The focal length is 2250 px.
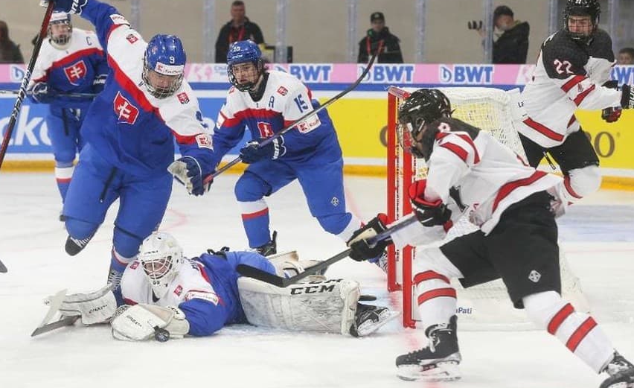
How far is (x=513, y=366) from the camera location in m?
7.51

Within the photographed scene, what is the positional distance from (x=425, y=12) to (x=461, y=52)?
2.74ft

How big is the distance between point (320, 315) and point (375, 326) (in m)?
0.21

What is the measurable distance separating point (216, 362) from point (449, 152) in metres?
1.46

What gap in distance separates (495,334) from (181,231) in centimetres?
502

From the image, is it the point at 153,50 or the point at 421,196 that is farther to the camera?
the point at 153,50

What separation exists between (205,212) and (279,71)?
4.47 metres

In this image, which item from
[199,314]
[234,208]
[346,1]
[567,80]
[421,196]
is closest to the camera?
[421,196]

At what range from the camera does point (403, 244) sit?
23.2 ft

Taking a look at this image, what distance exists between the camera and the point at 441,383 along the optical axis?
706 cm

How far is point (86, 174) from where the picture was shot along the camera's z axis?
893 centimetres

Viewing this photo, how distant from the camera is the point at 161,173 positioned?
29.7 ft

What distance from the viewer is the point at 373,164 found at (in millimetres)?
18313

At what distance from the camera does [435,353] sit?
697 centimetres

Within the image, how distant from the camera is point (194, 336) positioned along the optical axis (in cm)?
815

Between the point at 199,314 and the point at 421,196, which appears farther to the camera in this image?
the point at 199,314

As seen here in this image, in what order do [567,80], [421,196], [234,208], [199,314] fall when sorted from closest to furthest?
[421,196]
[199,314]
[567,80]
[234,208]

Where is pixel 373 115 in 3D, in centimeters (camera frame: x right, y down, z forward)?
(45, -63, 1816)

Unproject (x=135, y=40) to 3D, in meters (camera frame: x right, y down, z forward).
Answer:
(-0.72, -0.61, 8.97)

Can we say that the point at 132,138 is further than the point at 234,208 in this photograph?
No

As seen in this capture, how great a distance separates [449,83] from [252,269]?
977cm

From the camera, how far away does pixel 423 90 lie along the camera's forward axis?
7043 mm

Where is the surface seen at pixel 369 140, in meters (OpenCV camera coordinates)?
(0.43, -0.44, 18.27)
